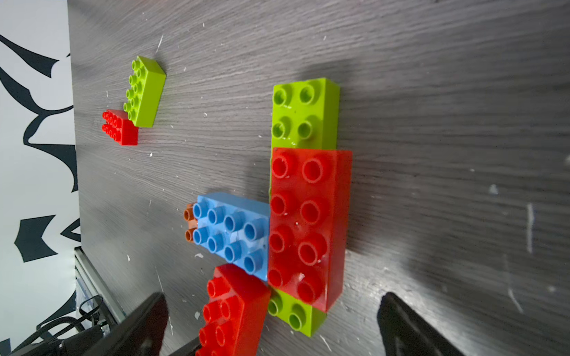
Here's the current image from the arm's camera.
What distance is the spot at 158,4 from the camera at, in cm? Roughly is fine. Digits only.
24
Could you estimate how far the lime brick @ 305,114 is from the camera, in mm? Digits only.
111
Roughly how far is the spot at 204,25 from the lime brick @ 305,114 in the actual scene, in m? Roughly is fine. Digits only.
0.15
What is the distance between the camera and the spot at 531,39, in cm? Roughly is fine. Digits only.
8
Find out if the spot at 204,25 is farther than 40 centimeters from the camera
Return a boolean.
False
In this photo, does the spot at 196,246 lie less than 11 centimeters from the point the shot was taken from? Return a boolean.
False
